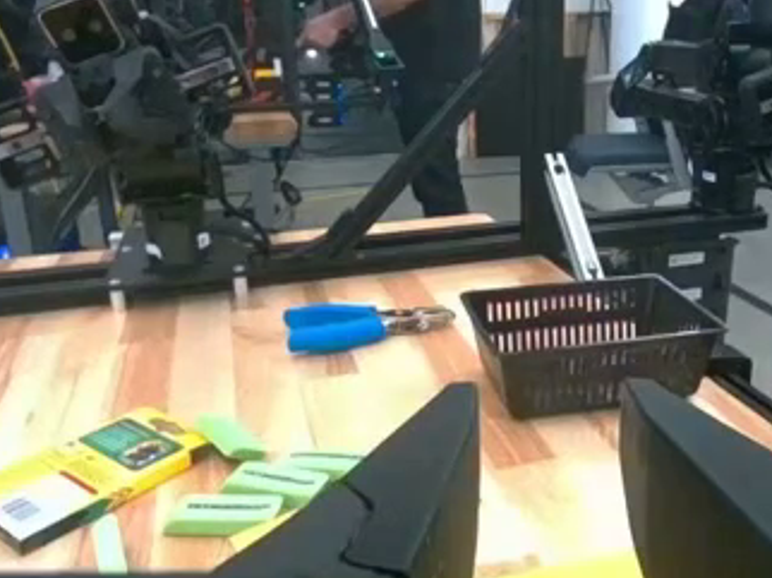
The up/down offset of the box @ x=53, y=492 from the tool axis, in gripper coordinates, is 19.3 centimeters down.
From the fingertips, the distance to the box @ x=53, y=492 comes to 39.7 centimeters.
